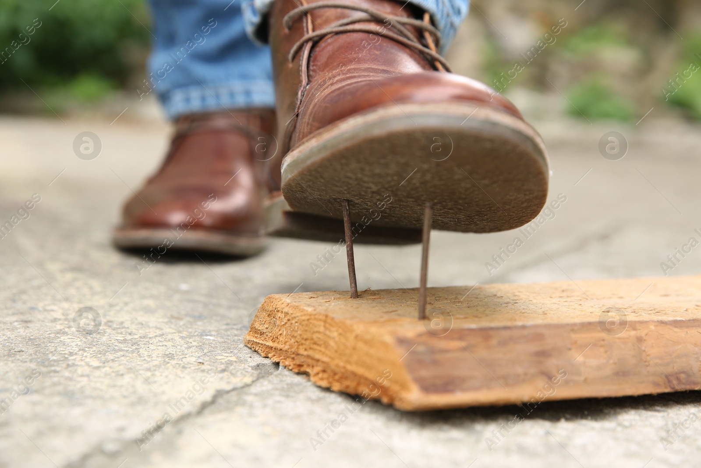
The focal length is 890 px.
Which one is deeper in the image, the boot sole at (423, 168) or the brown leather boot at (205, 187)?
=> brown leather boot
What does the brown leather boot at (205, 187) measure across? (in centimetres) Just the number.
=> 9.7
